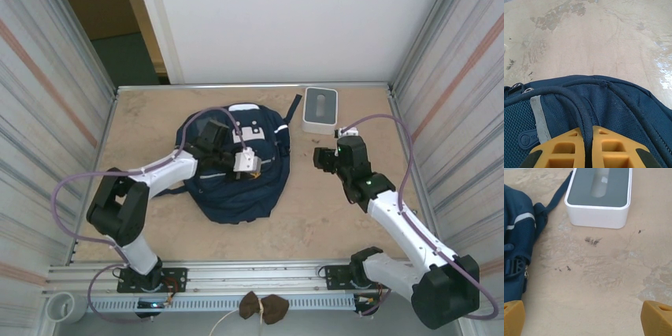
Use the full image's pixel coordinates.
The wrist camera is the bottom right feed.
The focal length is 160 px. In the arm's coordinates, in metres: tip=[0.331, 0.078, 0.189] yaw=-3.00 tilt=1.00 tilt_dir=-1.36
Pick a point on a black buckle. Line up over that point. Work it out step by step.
Black buckle: at (515, 266)
Going straight down, the gripper lands at: (594, 330)
Gap right in the picture ≈ -0.122 m
Gap up in the picture ≈ 0.086 m
Picture right, in the arm's axes = (cos(yaw), sin(yaw)) = (cos(-3.00), sin(-3.00)) = (-0.990, -0.141)
Picture up, in the arm's axes = (-sin(yaw), cos(yaw)) = (0.141, -0.990)
Move = gap right · picture right + gap up · picture up = -0.122 · (-0.990, -0.141) + 0.086 · (0.141, -0.990) = (0.133, -0.068) m
New position = tip + move = (0.331, 0.078) + (0.133, -0.068) = (0.464, 0.010) m
Length of the move = √(0.133² + (-0.068)²) = 0.149 m
Lined up before moving (within 0.02 m)? 0.149 ≥ 0.02, so no
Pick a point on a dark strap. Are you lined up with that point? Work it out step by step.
Dark strap: at (556, 196)
Going straight down, the gripper lands at: (594, 330)
Gap right in the picture ≈ -0.085 m
Gap up in the picture ≈ 0.298 m
Picture right, in the arm's axes = (cos(yaw), sin(yaw)) = (cos(-3.00), sin(-3.00)) = (-0.990, -0.141)
Picture up, in the arm's axes = (-sin(yaw), cos(yaw)) = (0.141, -0.990)
Move = gap right · picture right + gap up · picture up = -0.085 · (-0.990, -0.141) + 0.298 · (0.141, -0.990) = (0.126, -0.283) m
New position = tip + move = (0.331, 0.078) + (0.126, -0.283) = (0.457, -0.205) m
Length of the move = √(0.126² + (-0.283)²) = 0.310 m
Lined up (within 0.02 m)? 0.310 ≥ 0.02, so no
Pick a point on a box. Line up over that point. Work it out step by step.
Box: at (598, 193)
Going straight down, the gripper lands at: (594, 330)
Gap right in the picture ≈ 0.018 m
Gap up in the picture ≈ 0.236 m
Picture right, in the arm's axes = (cos(yaw), sin(yaw)) = (cos(-3.00), sin(-3.00)) = (-0.990, -0.141)
Picture up, in the arm's axes = (-sin(yaw), cos(yaw)) = (0.141, -0.990)
Move = gap right · picture right + gap up · picture up = 0.018 · (-0.990, -0.141) + 0.236 · (0.141, -0.990) = (0.015, -0.236) m
New position = tip + move = (0.331, 0.078) + (0.015, -0.236) = (0.346, -0.158) m
Length of the move = √(0.015² + (-0.236)²) = 0.236 m
Lined up before moving (within 0.02 m)? 0.236 ≥ 0.02, so no
